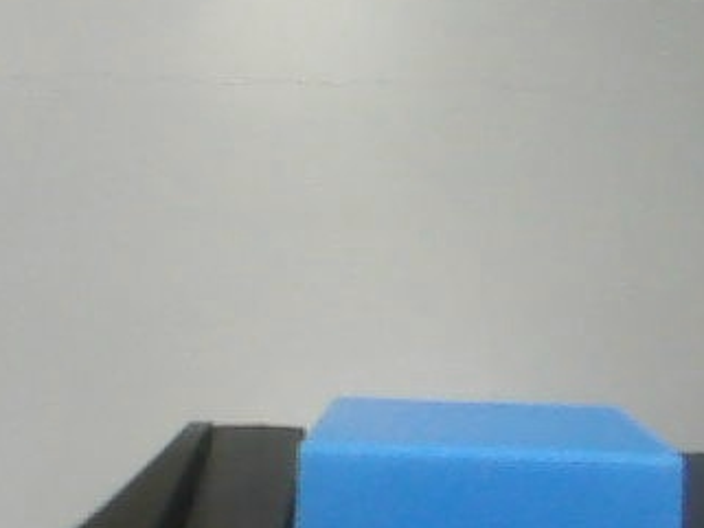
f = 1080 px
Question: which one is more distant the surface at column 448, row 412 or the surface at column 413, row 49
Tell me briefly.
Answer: The surface at column 413, row 49 is farther.

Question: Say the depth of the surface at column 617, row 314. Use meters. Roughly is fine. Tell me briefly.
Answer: I'd estimate 1.2 m.

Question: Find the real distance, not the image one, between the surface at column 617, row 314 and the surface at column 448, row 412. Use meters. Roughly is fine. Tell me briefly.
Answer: They're about 1.1 m apart.

